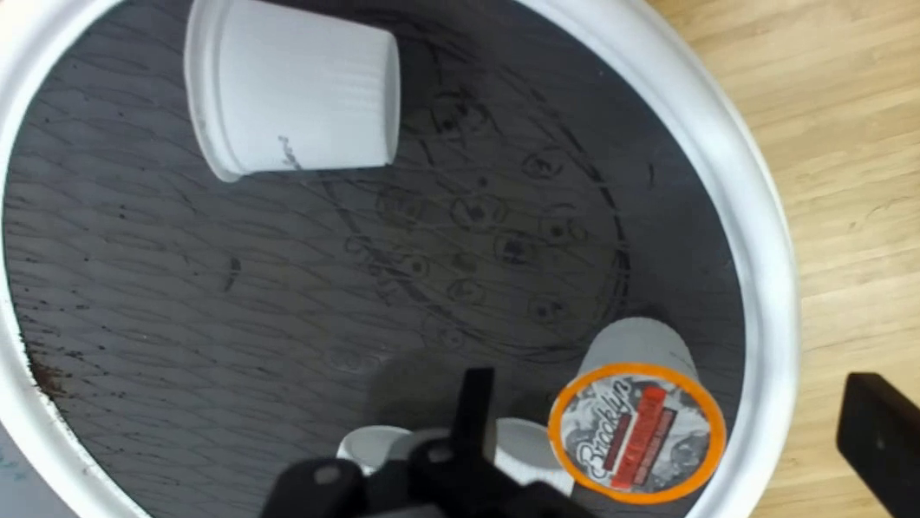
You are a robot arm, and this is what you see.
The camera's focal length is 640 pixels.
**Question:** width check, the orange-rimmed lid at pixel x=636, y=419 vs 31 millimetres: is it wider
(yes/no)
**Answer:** yes

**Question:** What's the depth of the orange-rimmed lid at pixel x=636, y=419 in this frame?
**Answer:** 7.2 inches

